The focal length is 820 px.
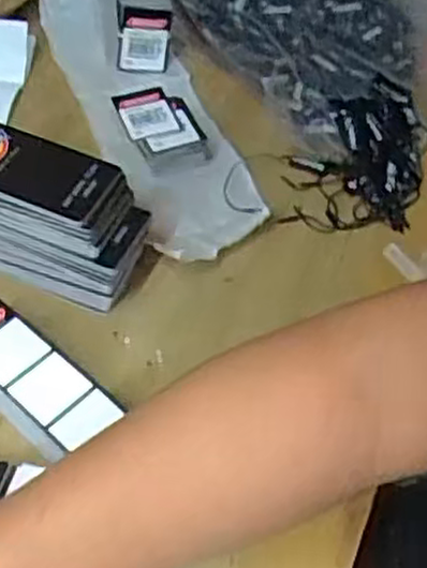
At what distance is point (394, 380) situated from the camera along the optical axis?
309 millimetres

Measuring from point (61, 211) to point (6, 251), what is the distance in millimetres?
57

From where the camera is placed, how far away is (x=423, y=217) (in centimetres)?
56.2

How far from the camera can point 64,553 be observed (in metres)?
0.280

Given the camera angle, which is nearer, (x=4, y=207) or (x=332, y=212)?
(x=4, y=207)

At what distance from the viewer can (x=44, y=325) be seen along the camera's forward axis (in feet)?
1.565

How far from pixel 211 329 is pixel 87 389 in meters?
0.102

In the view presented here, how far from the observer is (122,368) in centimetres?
46.9

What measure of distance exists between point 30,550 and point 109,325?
0.737 ft

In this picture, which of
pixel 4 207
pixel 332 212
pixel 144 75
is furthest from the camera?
pixel 144 75

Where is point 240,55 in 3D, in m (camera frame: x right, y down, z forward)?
(0.021, -0.178, 0.635)

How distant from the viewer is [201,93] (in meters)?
0.628

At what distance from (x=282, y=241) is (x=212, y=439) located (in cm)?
25.9

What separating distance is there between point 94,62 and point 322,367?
413mm

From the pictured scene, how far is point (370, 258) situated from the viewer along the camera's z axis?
0.544 metres

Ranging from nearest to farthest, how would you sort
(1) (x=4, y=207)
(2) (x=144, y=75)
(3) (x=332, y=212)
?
1. (1) (x=4, y=207)
2. (3) (x=332, y=212)
3. (2) (x=144, y=75)

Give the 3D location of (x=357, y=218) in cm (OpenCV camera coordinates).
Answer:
(9.5, -4.4, 55.6)

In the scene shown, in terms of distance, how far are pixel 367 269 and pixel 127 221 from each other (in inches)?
6.47

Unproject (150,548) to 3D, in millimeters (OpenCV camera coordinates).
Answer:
(-23, 94, 294)

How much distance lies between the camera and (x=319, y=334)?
327 millimetres

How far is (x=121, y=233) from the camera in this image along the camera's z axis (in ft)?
1.539
